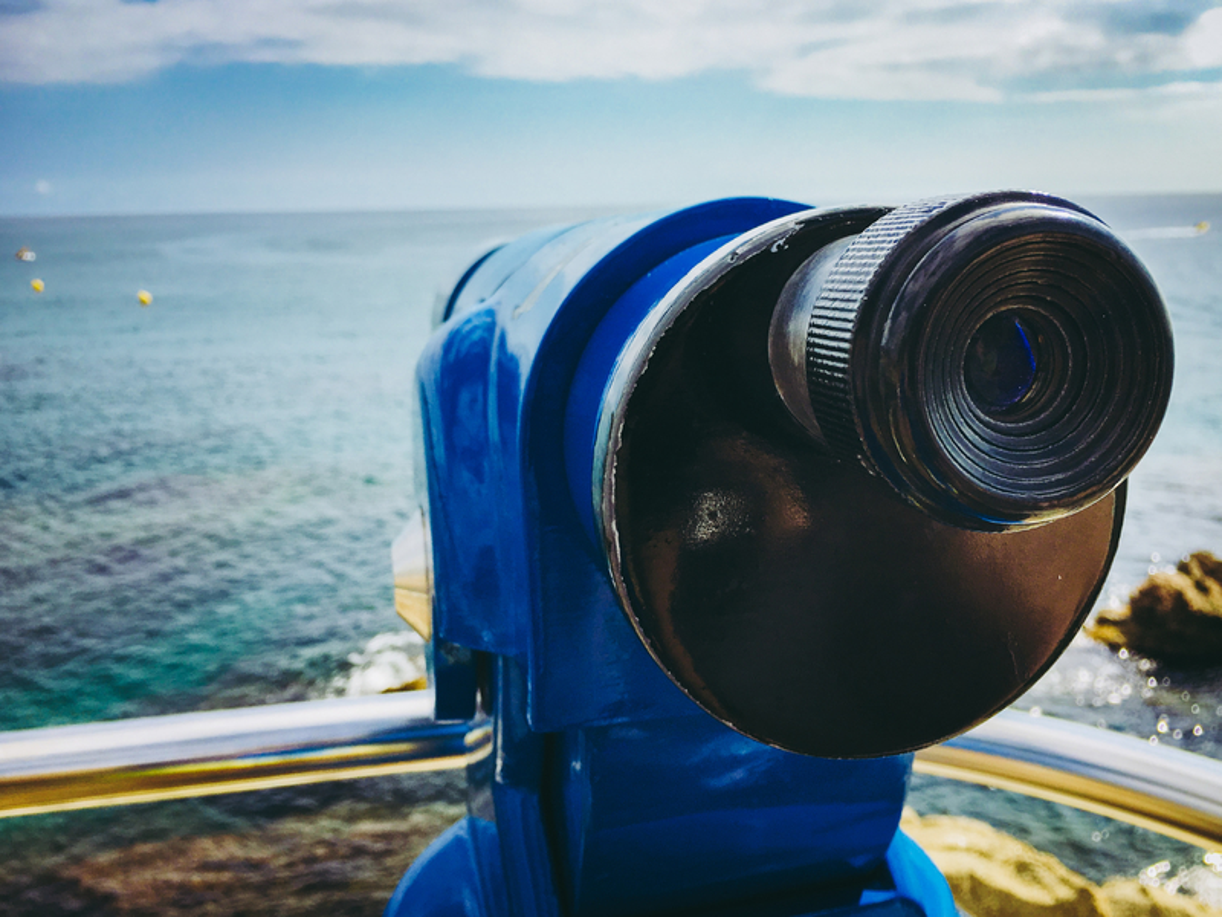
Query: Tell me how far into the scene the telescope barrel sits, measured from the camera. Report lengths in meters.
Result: about 0.236 meters
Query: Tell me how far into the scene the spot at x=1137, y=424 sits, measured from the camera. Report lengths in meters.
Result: about 0.236 meters
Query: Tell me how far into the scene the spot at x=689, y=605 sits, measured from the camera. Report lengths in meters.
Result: about 0.280 meters
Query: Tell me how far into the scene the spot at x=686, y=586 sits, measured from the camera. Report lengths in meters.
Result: about 0.279 meters
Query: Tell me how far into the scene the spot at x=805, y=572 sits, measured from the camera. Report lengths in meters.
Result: about 0.287 meters
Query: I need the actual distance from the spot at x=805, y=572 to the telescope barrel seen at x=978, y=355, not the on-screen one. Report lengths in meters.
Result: about 0.068 meters
